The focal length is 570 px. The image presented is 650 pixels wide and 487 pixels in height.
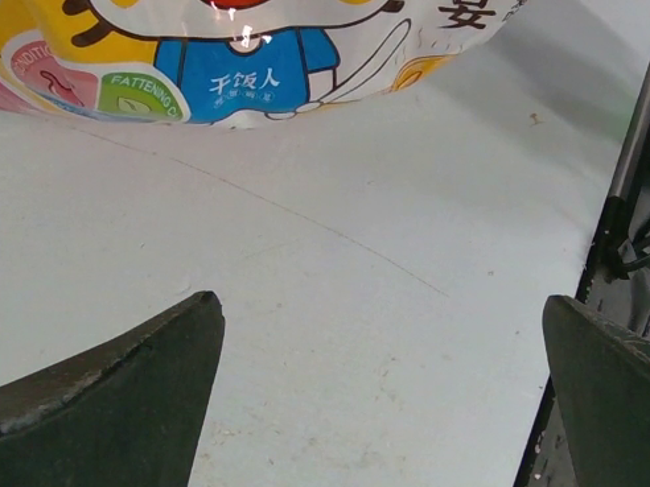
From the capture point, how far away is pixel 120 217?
320 millimetres

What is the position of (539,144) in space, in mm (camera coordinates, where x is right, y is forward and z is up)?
(159, 405, 73)

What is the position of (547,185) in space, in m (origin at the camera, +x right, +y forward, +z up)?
(0.164, 0.403, 0.043)

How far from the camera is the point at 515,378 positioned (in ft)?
1.237

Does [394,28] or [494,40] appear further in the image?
[494,40]

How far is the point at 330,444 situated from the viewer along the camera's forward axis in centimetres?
33.7

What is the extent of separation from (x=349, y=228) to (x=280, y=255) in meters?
0.047

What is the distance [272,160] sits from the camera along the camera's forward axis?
347 millimetres

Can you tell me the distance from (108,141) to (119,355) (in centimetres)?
24.4

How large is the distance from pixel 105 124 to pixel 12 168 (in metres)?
0.050

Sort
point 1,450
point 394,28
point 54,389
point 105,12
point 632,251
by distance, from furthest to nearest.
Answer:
point 632,251
point 394,28
point 105,12
point 54,389
point 1,450

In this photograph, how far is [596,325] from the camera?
0.363 feet

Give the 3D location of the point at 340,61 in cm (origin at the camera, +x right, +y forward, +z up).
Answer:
(0.6, 22.4, 7.2)

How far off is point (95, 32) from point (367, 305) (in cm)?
22.8

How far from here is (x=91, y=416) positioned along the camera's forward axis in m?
0.089

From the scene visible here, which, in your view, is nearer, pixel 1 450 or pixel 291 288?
pixel 1 450

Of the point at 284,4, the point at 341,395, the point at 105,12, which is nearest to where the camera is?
the point at 105,12

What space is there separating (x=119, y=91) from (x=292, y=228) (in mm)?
165

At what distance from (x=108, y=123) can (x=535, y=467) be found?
0.343m

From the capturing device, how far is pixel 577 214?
408 millimetres

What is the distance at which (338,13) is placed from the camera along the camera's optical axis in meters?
0.205

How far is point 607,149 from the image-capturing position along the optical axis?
42.3 cm

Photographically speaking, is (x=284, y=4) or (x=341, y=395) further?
(x=341, y=395)
